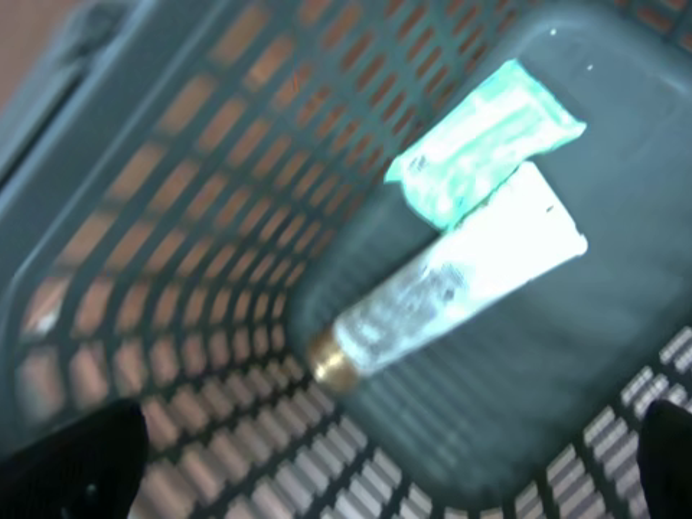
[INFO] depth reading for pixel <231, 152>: 24 cm.
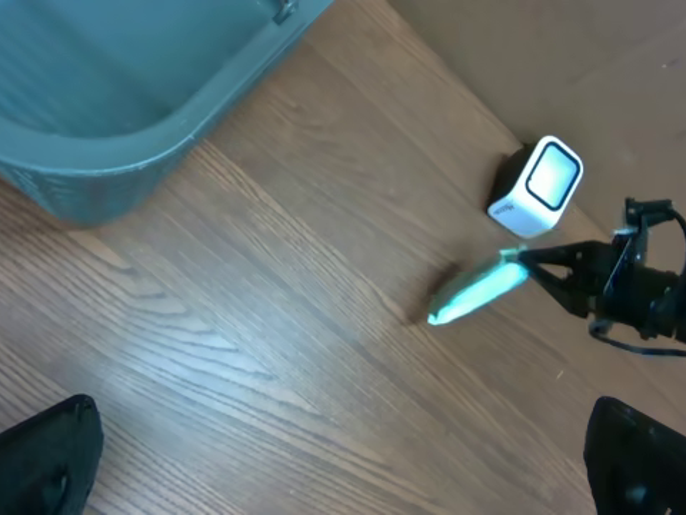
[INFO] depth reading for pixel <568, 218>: 77 cm.
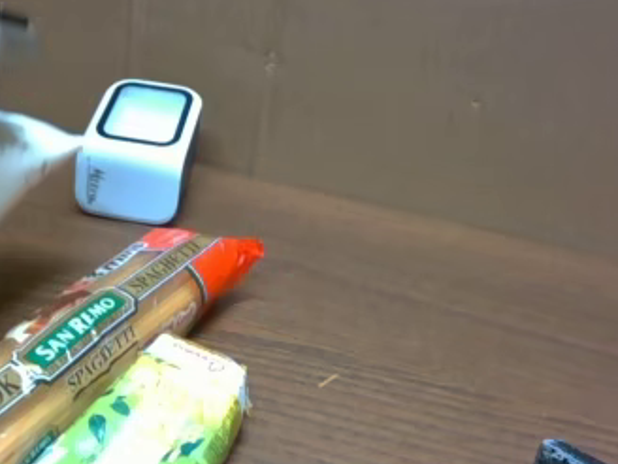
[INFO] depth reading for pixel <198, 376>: 30 cm.
